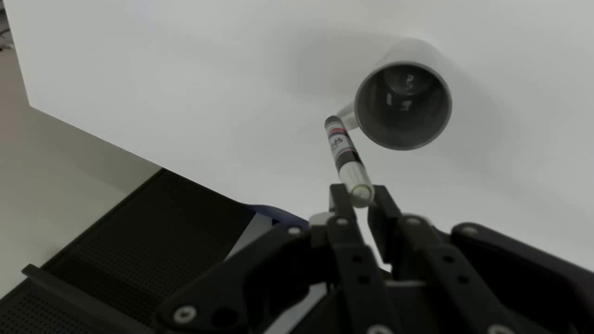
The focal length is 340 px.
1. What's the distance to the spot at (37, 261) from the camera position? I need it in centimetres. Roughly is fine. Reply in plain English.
Measured from the camera, the spot at (37, 261) is 76 centimetres away.
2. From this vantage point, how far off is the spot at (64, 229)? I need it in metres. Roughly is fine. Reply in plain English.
The spot at (64, 229) sits 0.83 metres from the camera.
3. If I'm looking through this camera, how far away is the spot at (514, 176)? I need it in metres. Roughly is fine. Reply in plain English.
The estimated depth of the spot at (514, 176) from the camera is 0.44 metres.
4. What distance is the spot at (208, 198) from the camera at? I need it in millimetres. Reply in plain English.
The distance from the camera to the spot at (208, 198) is 967 millimetres.
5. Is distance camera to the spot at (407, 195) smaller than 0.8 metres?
Yes
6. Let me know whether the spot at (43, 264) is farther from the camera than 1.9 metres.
No
